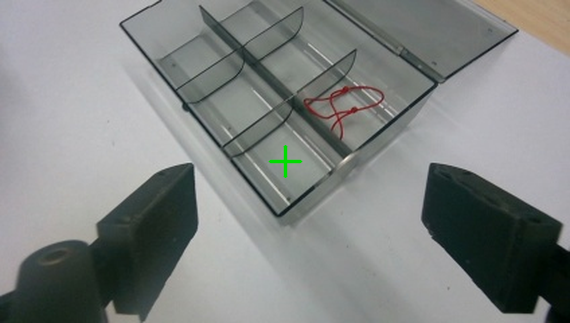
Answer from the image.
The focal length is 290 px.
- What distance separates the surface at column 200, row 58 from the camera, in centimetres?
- About 24.5 centimetres from the camera.
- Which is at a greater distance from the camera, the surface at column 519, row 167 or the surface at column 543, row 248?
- The surface at column 519, row 167 sits farther back.
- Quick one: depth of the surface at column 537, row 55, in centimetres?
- Close to 22.3 centimetres.
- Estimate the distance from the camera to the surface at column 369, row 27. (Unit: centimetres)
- Roughly 18.9 centimetres.
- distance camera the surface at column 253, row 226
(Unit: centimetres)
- About 18.8 centimetres.
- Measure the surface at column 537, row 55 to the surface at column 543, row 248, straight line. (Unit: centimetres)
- It comes to 23.5 centimetres.
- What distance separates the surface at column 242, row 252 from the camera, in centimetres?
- The depth is 18.2 centimetres.
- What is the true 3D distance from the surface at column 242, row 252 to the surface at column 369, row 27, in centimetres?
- About 16.5 centimetres, straight-line.
